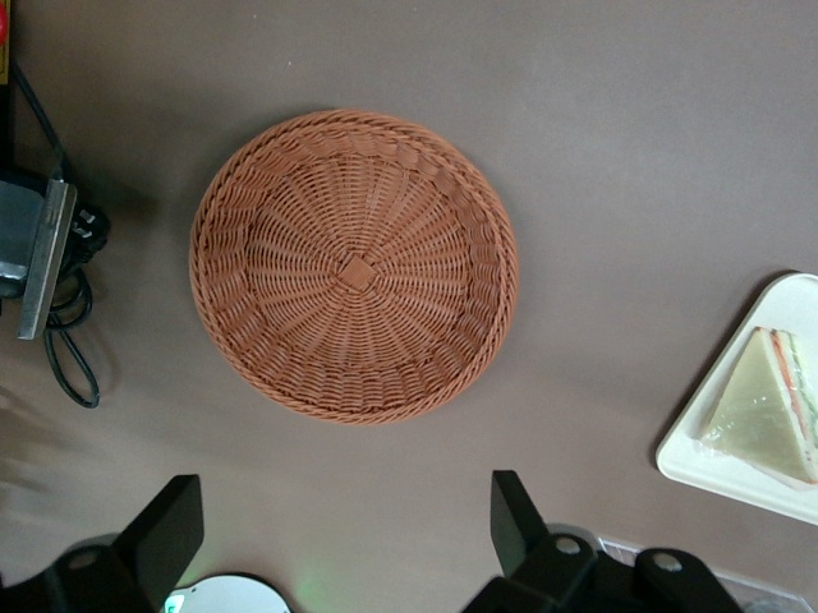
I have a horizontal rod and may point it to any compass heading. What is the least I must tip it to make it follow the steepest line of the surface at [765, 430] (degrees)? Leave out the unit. 76
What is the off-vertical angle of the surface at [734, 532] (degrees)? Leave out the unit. 90
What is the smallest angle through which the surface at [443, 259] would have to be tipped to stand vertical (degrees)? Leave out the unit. 89
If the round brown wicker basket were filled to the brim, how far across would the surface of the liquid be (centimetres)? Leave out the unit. 27.3
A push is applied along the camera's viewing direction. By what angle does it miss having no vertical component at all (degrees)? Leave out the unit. 68
